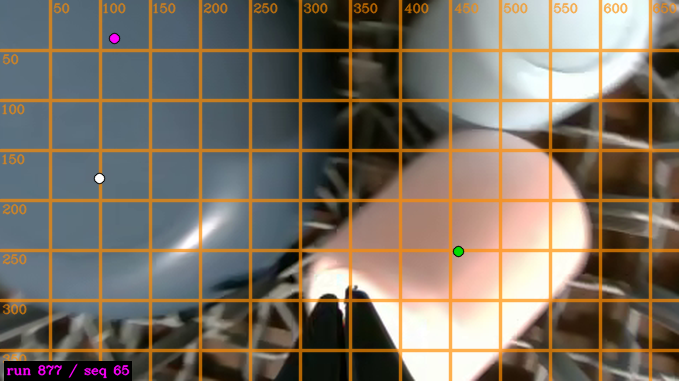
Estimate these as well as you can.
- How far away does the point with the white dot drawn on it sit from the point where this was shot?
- The picture puts the point with the white dot drawn on it at a depth of 18.1 cm.
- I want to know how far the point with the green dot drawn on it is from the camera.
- The point with the green dot drawn on it sits 14.6 cm from the camera.
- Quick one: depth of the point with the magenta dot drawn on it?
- Along the camera's viewing axis, the point with the magenta dot drawn on it is 17.5 cm out.
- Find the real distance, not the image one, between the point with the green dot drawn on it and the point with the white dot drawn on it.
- Going straight from the point with the green dot drawn on it to the point with the white dot drawn on it covers 14.1 cm.
